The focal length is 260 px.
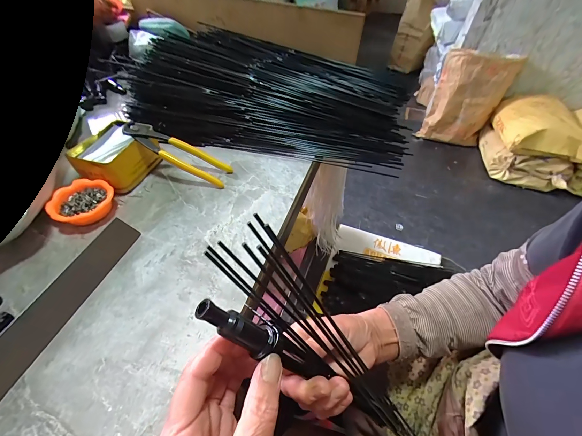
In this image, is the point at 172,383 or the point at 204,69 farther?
the point at 204,69

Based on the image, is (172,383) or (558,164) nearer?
(172,383)

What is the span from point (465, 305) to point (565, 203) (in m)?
1.923

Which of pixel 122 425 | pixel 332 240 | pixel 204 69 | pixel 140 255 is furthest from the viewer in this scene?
pixel 332 240

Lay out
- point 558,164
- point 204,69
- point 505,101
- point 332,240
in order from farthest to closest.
point 505,101
point 558,164
point 332,240
point 204,69

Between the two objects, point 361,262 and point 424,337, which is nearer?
point 424,337

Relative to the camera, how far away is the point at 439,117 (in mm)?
1790

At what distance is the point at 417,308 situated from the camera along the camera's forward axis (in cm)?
32.9

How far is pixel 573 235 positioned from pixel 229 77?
1.911ft

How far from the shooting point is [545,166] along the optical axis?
1.562m

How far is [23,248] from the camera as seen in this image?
0.338 meters

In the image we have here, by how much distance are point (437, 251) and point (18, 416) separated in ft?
4.777

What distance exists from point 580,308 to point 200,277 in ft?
1.094

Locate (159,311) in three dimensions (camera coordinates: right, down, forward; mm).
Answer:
(-143, 102, 288)

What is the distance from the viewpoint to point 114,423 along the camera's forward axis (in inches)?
8.79

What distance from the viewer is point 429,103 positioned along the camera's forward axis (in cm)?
229.7

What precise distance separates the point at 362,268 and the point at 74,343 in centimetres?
110.3

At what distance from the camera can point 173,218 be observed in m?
0.379

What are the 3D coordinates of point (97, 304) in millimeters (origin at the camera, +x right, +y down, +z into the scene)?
(-212, 95, 291)

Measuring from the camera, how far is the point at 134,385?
0.242 meters

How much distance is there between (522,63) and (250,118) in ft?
6.477

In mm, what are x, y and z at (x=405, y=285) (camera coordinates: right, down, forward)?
(484, 286, 1118)

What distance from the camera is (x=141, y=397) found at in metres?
0.236
